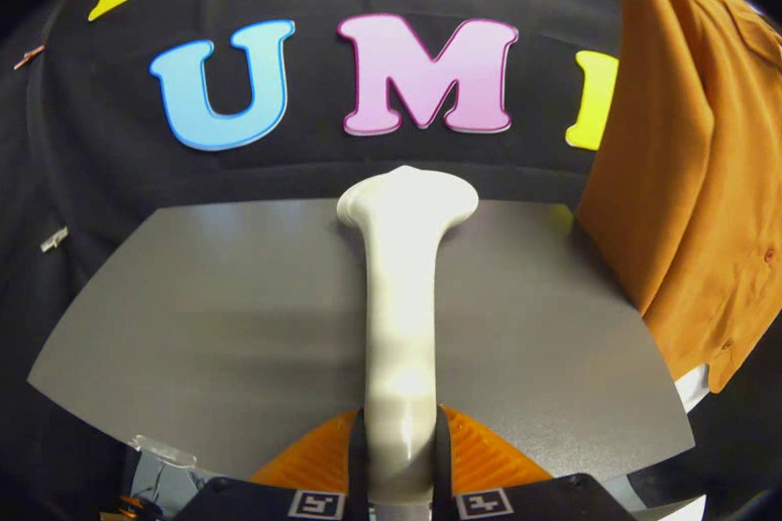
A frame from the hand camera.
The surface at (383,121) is 0 millimetres above the work surface.
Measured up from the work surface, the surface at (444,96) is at 63 millimetres.
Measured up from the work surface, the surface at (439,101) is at 51 millimetres.
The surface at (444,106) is 39 millimetres above the work surface.
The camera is 176 millimetres above the work surface.
